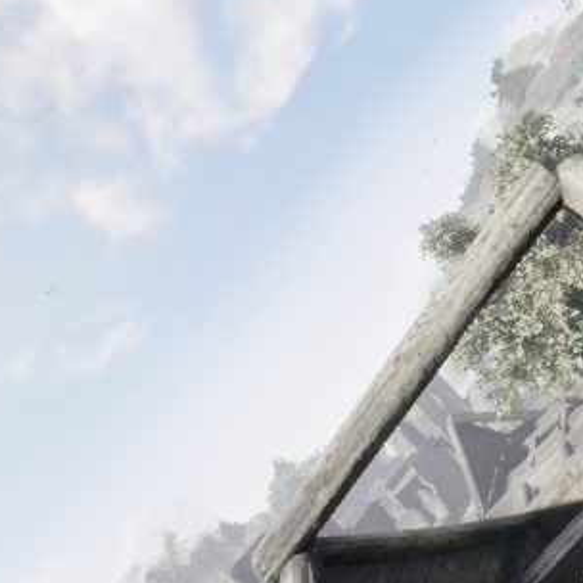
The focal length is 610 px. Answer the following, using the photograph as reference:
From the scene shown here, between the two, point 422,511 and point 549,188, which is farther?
point 422,511

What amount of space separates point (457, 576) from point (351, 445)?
3035 mm

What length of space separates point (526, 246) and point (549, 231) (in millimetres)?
12803

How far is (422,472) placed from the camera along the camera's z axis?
5769 cm

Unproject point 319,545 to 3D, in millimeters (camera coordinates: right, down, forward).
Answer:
(396, 2594, 6941)

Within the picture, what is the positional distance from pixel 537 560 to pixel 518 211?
17.5ft

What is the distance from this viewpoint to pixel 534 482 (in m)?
23.5

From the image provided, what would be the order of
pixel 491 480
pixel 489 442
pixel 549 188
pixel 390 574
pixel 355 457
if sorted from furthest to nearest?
pixel 489 442 > pixel 491 480 > pixel 390 574 > pixel 355 457 > pixel 549 188

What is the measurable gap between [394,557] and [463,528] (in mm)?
1513

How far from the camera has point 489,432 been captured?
31.5m

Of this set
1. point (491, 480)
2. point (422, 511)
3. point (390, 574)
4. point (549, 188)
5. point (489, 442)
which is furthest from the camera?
point (422, 511)

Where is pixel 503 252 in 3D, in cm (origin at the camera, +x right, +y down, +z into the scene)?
(191, -35, 520)

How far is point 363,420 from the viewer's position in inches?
243

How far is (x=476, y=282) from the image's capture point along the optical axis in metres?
5.37

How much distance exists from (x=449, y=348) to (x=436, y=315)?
341 mm

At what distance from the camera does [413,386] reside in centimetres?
589

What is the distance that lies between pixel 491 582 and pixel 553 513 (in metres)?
2.30

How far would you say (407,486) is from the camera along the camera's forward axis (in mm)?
60248

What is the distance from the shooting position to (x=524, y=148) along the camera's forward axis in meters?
16.1

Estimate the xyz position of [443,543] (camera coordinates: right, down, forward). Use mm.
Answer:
(2041, 3158, 8152)

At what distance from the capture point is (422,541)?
26.0 feet

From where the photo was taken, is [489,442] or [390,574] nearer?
[390,574]

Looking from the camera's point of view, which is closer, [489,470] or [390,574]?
[390,574]
